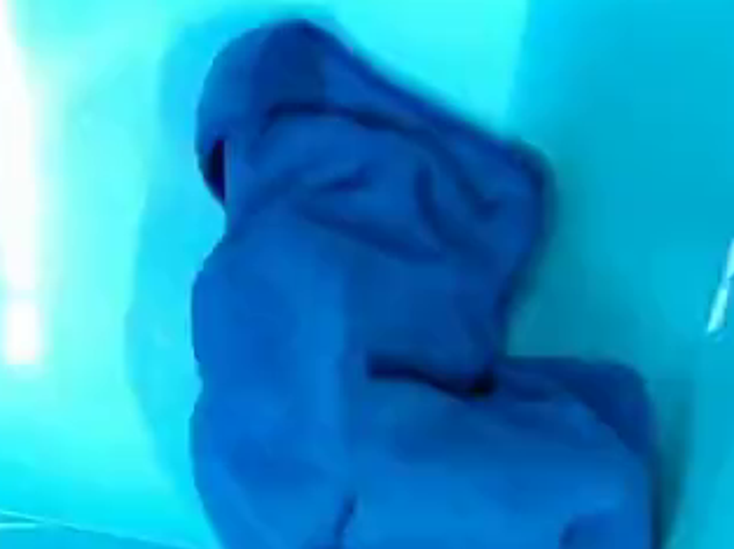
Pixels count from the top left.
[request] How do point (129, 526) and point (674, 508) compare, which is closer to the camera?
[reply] Point (674, 508).
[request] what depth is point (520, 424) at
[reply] 25.4 cm.
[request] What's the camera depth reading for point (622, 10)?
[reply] 26.0 cm.
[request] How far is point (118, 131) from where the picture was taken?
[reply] 28.4 cm.
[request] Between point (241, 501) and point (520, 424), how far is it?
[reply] 8.2 cm.
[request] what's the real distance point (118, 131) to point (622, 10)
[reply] 15.6 cm.
